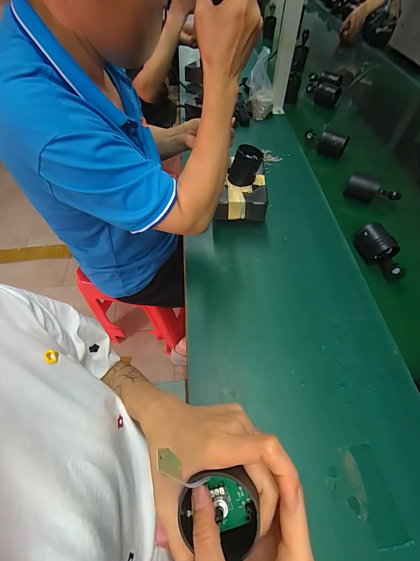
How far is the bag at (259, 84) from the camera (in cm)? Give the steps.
Opposite edges: (262, 46), (266, 116)
Actual size ~ 21.4 cm
Size in the image = sqrt((266 - 262)**2 + (116 - 46)**2) = 70 px
Focal length ~ 260 px
Distance from the camera = focal length * actual size / size in the image = 260 * 21.4 / 70 = 79.5 cm
